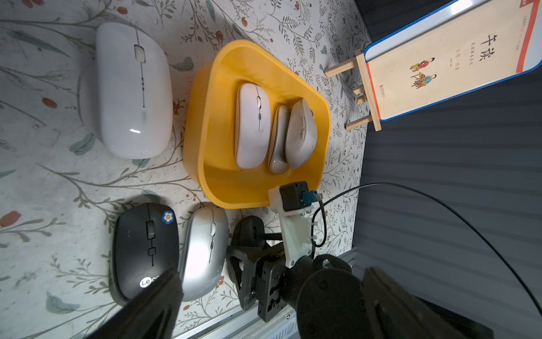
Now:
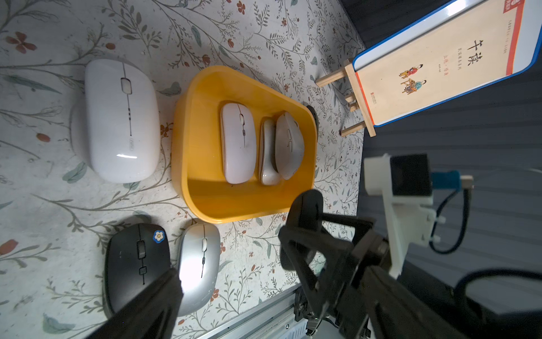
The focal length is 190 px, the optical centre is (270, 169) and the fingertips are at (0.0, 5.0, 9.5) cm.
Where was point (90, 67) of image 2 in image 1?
[101, 30]
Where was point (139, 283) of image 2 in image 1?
[147, 264]
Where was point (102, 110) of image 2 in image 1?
[114, 78]
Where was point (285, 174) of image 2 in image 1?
[294, 163]
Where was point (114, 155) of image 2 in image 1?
[125, 128]
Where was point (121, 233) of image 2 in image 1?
[129, 212]
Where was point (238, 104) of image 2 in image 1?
[256, 85]
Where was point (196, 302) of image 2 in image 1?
[201, 289]
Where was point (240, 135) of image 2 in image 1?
[255, 119]
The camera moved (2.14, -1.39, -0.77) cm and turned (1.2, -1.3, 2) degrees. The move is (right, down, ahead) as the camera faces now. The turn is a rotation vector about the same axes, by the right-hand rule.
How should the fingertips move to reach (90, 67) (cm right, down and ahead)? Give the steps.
Match in image 1: (101, 30)
Lens distortion: small
Corrected for the turn = (101, 30) rotated by (-1.2, 1.3, -2) degrees = (106, 44)
Shift in y = 44 − 67 = -23 px
Pixels from centre = 44 − 169 = -125 px
Depth = (focal length × move down − pixels from centre × move ahead) / shift = (190 × (-1.39) − (-125) × (-0.77)) / (-23) = (-264.1 − 96.25) / (-23) = -360.35 / (-23) = 15.7 cm
Right of the camera ≈ -14.9 cm
Down from the camera ≈ -7.9 cm
From the fingertips = (right, down, depth) − fingertips = (-14.9, -7.9, 15.7) − (0.0, 5.0, 9.5) = (-14.9, -12.9, 6.2) cm
Between the fingers? no
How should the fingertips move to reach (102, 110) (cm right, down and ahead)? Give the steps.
Match in image 1: (114, 78)
Lens distortion: small
Corrected for the turn = (114, 78) rotated by (-1.2, 1.3, -2) degrees = (120, 90)
Shift in y = 90 − 110 = -20 px
Pixels from centre = 90 − 169 = -79 px
Depth = (focal length × move down − pixels from centre × move ahead) / shift = (190 × (-1.39) − (-79) × (-0.77)) / (-20) = (-264.1 − 60.83) / (-20) = -324.93 / (-20) = 16.2 cm
Right of the camera ≈ -14.3 cm
Down from the camera ≈ -4.7 cm
From the fingertips = (right, down, depth) − fingertips = (-14.3, -4.7, 16.2) − (0.0, 5.0, 9.5) = (-14.3, -9.7, 6.7) cm
Between the fingers? no
